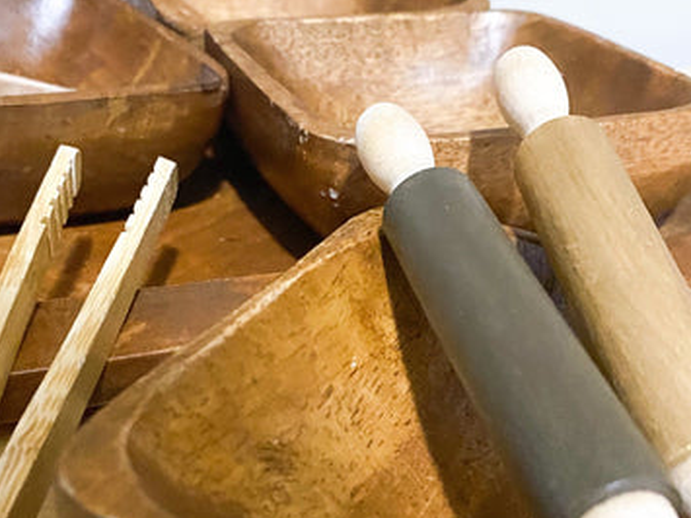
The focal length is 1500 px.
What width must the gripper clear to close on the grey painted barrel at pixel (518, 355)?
About 2.2 cm.
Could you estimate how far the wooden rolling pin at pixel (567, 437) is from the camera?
About 27.2 cm.
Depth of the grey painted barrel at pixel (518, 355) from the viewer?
About 28.7 cm.
